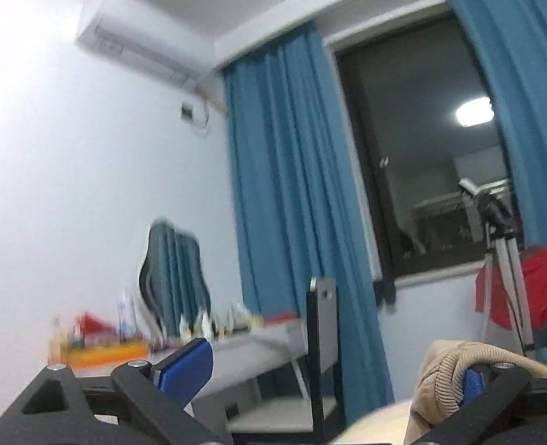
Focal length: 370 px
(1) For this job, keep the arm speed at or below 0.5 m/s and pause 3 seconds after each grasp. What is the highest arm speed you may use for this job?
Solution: You may move the arm at up to 0.5 m/s.
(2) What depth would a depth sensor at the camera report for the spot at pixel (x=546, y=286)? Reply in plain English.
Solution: The camera depth at the spot at pixel (x=546, y=286) is 0.99 m.
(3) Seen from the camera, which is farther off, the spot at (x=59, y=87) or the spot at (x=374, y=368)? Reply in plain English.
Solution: In this photo, of the spot at (x=59, y=87) and the spot at (x=374, y=368), the more distant one is the spot at (x=374, y=368).
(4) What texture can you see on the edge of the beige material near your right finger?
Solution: The edge looks ribbed, with fine parallel lines.
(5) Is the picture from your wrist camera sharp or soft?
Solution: It looks soft and somewhat blurry, with fine details smeared.
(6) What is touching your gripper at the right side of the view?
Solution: A beige, fabric-like item is against the blue fingertip on the right.
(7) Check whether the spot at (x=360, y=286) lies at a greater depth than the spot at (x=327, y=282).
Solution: Yes
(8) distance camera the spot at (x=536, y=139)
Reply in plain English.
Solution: The distance from the camera to the spot at (x=536, y=139) is 1.30 m.
